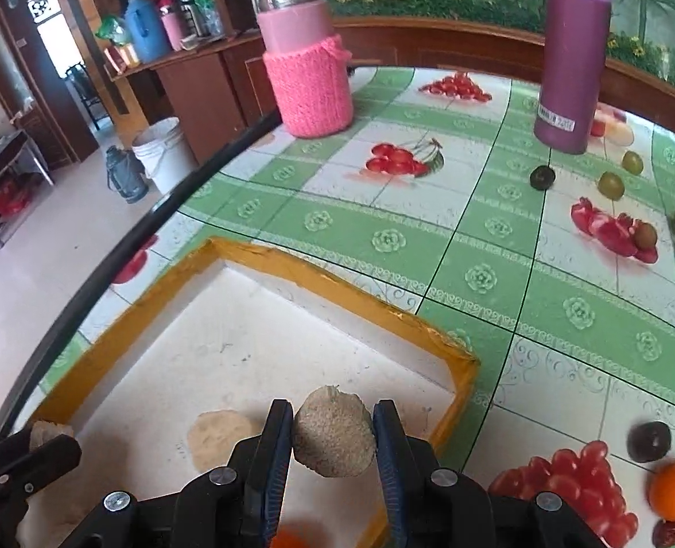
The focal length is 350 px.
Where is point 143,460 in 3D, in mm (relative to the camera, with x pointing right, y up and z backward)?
(-112, -104, -159)

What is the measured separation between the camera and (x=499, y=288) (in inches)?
7.92

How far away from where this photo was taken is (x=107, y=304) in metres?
0.245

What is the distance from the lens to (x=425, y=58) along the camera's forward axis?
94.9cm

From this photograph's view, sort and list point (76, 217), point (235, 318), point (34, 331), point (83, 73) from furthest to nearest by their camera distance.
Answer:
point (83, 73), point (76, 217), point (34, 331), point (235, 318)

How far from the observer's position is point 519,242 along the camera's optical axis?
0.222 metres

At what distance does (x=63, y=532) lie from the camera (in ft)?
0.364

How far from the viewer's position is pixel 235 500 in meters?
0.066

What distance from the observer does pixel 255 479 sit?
71 millimetres

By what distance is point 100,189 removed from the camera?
6.966ft

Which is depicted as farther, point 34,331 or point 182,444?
point 34,331

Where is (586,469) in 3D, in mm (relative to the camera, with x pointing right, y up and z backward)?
(127, -92, -124)

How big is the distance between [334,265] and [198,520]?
186mm

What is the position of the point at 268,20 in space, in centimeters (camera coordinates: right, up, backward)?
(-5.9, 23.5, -25.8)

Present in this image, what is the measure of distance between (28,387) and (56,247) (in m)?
2.258

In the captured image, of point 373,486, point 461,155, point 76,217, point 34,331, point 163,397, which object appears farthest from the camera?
point 76,217

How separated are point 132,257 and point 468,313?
271mm

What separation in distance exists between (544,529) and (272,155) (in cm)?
35.9

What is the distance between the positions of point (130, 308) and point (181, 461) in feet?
0.326

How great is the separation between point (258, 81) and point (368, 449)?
1402 mm

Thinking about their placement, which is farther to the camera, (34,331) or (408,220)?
(34,331)

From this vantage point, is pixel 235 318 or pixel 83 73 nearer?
pixel 235 318

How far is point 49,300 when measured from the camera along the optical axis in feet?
4.773
